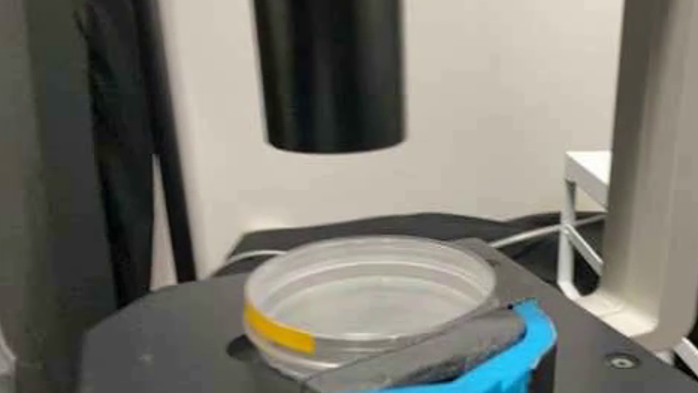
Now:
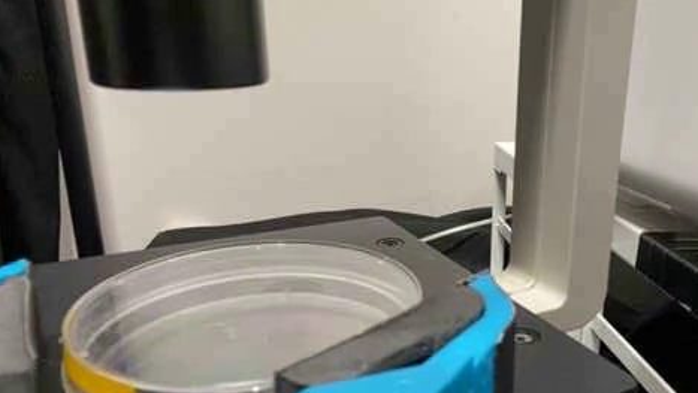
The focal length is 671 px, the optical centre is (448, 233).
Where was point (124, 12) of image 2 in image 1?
[301, 88]
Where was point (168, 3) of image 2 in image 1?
[337, 81]
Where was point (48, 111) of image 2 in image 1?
[146, 121]
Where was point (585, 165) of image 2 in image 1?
[678, 200]
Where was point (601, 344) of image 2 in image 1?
[677, 359]
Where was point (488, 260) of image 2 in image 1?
[555, 268]
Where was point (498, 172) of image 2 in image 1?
[569, 181]
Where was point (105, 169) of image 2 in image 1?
[195, 175]
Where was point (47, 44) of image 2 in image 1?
[146, 58]
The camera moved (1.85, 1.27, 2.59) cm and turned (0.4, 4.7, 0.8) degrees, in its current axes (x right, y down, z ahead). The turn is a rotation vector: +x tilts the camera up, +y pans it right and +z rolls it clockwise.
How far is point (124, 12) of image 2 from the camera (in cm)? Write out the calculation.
Match in image 1: (301, 88)
Lens distortion: small
Without the rotation = (301, 88) rotated by (-0.4, -4.7, -0.8) degrees = (240, 92)
Parallax in x = 240 - 124 = 116 px
Pixels from centre = 240 - 448 = -208 px
Depth = (focal length * move right - pixels from centre * move ahead) / parallax = (671 * 1.85 - (-208) * 2.59) / 116 = (1241.35 - (-538.72)) / 116 = 1780.07 / 116 = 15.3 cm
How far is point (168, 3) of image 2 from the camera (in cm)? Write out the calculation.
Match in image 1: (337, 81)
Lens distortion: small
Without the rotation = (337, 81) rotated by (-0.4, -4.7, -0.8) degrees = (278, 85)
Parallax in x = 278 - 168 = 110 px
Pixels from centre = 278 - 448 = -170 px
Depth = (focal length * move right - pixels from centre * move ahead) / parallax = (671 * 1.85 - (-170) * 2.59) / 110 = (1241.35 - (-440.3)) / 110 = 1681.65 / 110 = 15.3 cm
